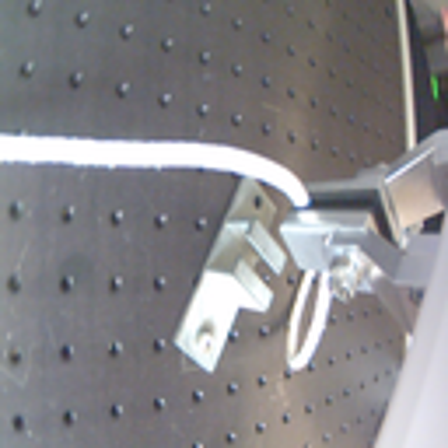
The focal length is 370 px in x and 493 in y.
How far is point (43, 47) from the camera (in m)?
0.157
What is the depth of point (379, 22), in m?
0.343
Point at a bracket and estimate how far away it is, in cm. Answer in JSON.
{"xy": [229, 281], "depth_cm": 19.4}
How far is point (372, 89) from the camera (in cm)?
32.5
